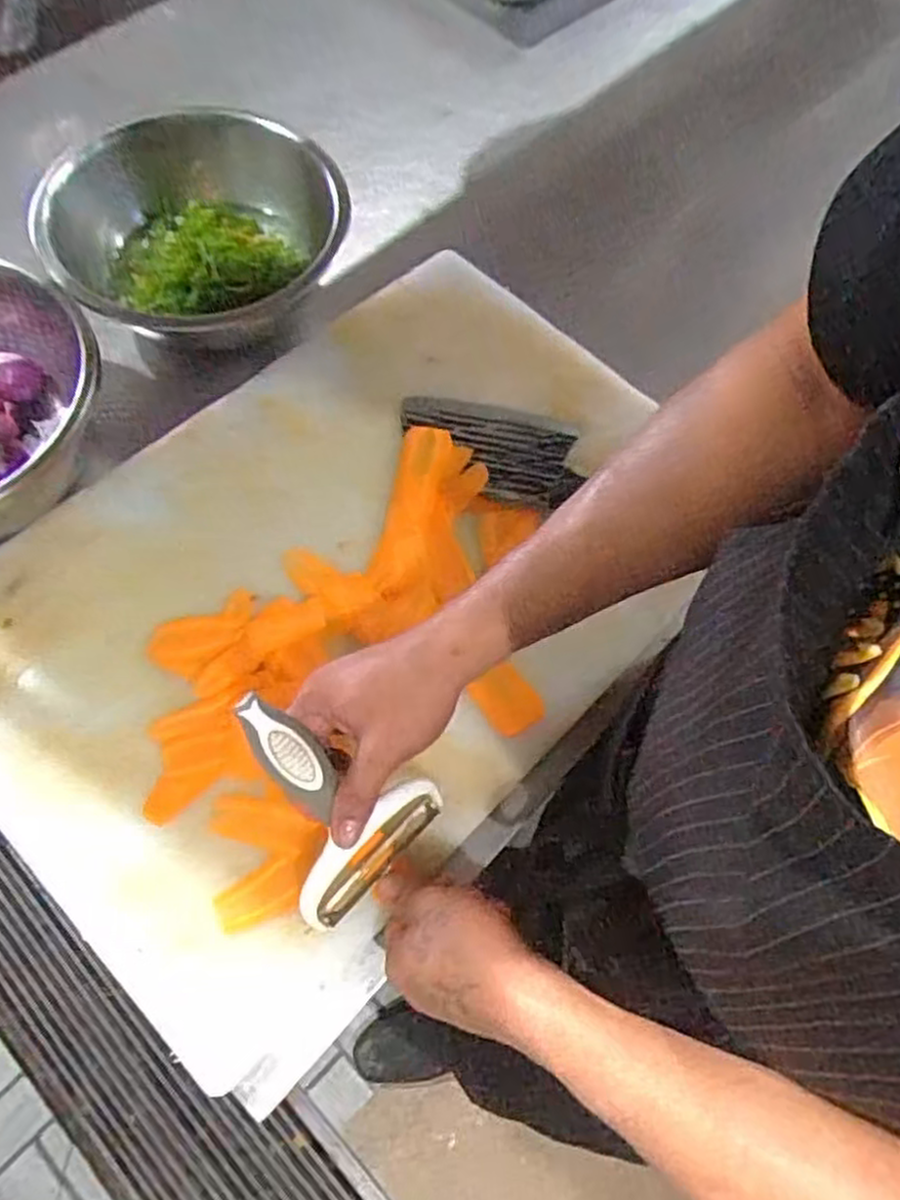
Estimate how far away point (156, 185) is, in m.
0.605
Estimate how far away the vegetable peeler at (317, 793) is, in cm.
45.3
